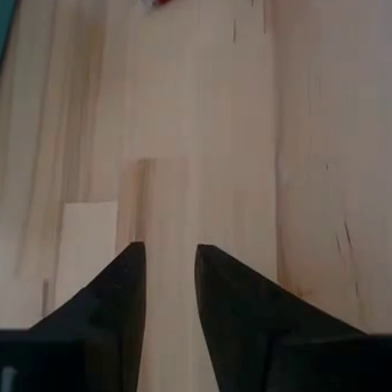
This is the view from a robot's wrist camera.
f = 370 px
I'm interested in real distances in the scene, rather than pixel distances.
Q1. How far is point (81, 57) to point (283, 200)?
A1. 0.175 meters

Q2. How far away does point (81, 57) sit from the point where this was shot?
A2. 0.259 meters

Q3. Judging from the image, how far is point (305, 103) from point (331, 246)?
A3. 0.075 meters

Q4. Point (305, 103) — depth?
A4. 0.203 meters

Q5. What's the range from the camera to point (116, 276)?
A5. 0.078 meters

